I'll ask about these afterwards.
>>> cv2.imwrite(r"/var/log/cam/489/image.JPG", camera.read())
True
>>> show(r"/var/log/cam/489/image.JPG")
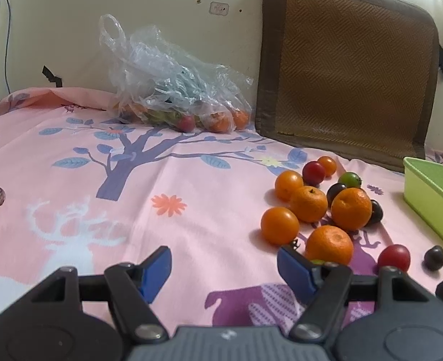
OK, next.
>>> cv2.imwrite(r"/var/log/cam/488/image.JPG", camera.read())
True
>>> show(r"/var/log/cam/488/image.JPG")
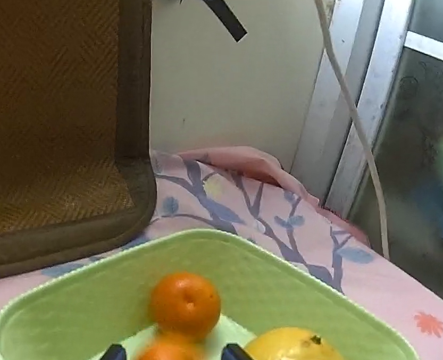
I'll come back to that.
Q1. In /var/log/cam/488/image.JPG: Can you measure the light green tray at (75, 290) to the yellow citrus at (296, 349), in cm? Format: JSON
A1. {"answer_cm": 11.4}

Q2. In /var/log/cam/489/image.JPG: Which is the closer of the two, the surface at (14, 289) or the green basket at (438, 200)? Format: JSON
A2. {"answer": "surface at (14, 289)"}

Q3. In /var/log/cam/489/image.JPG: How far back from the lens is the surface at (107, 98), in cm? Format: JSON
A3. {"answer_cm": 46.2}

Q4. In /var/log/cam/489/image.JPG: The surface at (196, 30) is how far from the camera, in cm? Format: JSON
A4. {"answer_cm": 43.5}

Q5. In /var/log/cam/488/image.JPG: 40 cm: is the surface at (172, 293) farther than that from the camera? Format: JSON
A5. {"answer": false}

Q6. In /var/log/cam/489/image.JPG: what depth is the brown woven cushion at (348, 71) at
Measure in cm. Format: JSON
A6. {"answer_cm": 42.9}

